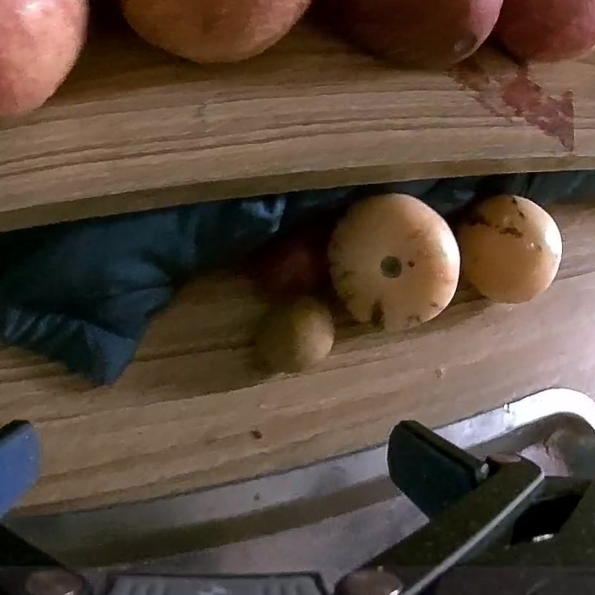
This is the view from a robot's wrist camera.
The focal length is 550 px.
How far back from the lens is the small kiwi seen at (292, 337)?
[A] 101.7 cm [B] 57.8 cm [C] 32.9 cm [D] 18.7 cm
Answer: [D] 18.7 cm
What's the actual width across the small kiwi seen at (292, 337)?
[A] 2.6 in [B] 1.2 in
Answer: [B] 1.2 in
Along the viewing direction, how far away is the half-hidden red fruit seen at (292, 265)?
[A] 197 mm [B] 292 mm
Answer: [A] 197 mm
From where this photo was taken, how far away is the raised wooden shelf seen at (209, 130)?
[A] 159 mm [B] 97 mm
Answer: [A] 159 mm
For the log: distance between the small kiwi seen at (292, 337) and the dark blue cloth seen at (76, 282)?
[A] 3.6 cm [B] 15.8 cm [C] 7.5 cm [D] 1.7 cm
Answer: [C] 7.5 cm
